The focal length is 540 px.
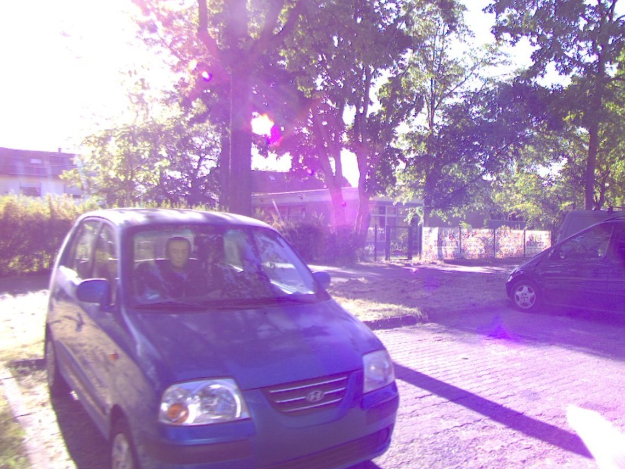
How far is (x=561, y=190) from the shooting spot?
29.1m

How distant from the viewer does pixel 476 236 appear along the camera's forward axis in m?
25.2

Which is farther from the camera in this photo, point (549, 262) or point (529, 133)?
point (529, 133)

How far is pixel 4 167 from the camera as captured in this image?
62540 millimetres

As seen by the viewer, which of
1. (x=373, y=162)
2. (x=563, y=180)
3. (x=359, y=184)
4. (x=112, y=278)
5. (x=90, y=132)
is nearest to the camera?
(x=112, y=278)

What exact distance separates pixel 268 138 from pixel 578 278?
52.4 feet

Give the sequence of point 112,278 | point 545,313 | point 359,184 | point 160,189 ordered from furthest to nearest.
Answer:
point 160,189 > point 359,184 > point 545,313 > point 112,278

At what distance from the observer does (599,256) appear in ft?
27.8

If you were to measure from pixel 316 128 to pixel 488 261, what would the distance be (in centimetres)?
894

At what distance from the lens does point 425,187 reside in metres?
23.8

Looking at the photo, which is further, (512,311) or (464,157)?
(464,157)

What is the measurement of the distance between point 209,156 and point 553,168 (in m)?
21.5

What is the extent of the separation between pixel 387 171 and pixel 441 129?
131 inches

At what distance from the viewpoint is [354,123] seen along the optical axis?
23.6m

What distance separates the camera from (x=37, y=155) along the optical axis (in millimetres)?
65863

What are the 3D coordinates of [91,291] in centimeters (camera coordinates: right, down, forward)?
(-124, 31, 329)

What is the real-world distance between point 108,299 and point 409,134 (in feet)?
73.3

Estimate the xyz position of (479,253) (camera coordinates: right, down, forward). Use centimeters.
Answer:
(801, 88, 2530)

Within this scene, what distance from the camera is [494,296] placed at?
9815 millimetres

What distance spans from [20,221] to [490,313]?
11.3 meters

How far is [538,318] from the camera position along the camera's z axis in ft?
28.6

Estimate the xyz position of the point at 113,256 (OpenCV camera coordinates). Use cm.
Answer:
(-139, 15, 408)

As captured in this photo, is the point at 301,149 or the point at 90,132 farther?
the point at 301,149
